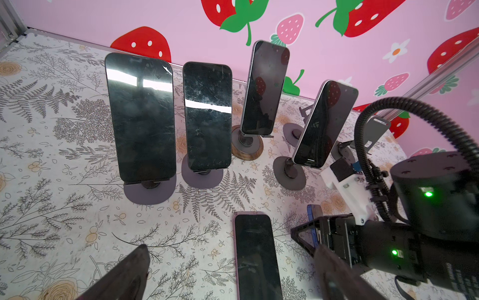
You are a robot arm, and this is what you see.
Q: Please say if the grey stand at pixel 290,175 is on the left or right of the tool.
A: Right.
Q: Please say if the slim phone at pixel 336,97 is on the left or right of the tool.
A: Right.
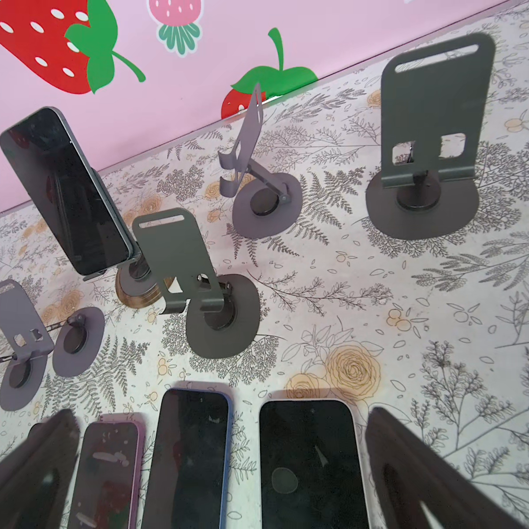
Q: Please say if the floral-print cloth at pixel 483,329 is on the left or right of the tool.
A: Right.
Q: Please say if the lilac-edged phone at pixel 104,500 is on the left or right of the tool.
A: Left.
